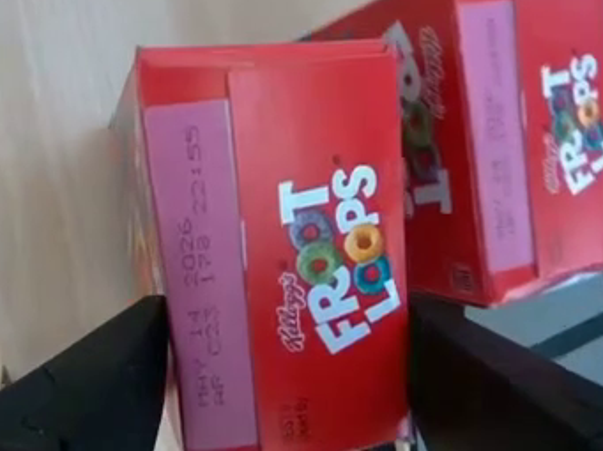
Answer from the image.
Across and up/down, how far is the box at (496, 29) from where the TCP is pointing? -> Right 1.7 inches, up 2.1 inches.
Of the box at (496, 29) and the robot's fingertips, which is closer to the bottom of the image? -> The robot's fingertips.
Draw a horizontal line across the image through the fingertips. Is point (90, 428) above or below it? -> Below.
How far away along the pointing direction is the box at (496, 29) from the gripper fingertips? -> 1.0 inches.
